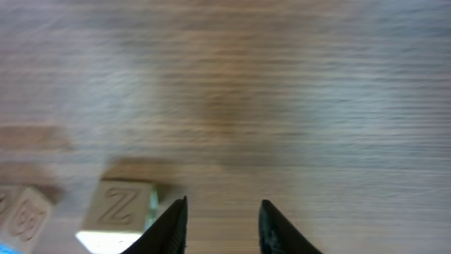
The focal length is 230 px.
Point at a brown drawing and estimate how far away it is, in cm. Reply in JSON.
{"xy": [111, 217], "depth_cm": 11.1}
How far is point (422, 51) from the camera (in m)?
0.076
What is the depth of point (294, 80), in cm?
8.3
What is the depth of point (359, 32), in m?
0.071
